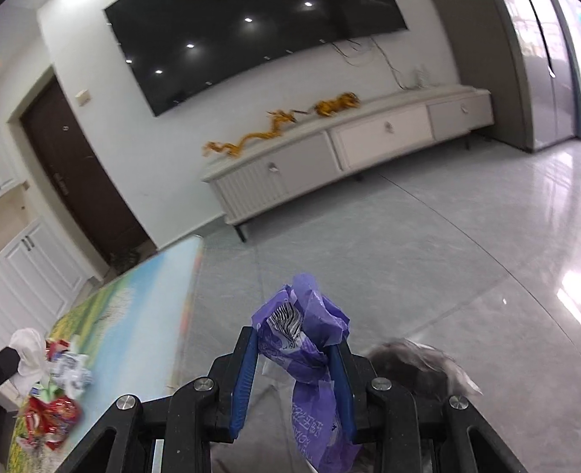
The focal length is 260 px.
Can you tell how far the point at 207,413 is from the camera? Answer in centimeters.
about 5.8 cm
The point at 429,80 is how far from the camera? Answer in centimeters.
about 136.4 cm
Judging from the image, how far is the point at 277,191 from the point at 385,279? Answer in centimeters.
about 69.9 cm
Which is closer to where the photo was taken from, the point at 117,347 or the point at 126,301?
the point at 117,347
Does the point at 158,176 or the point at 385,279 sit farther from the camera?
the point at 158,176
